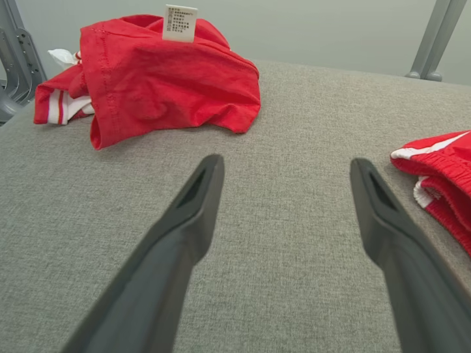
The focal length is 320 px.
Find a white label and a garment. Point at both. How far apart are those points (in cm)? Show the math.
White label: pixel (180, 15), depth ≈ 24.4 cm
Garment: pixel (154, 83), depth ≈ 26.4 cm
Difference across the image ≈ 5.6 cm
Depth difference = 26.4 − 24.4 = 2.0 cm
Distance = √(difference across the image² + depth difference²) = √(5.6² + 2.0²) = 5.9 cm
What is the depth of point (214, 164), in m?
0.095
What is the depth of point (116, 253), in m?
0.202
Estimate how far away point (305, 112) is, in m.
0.332
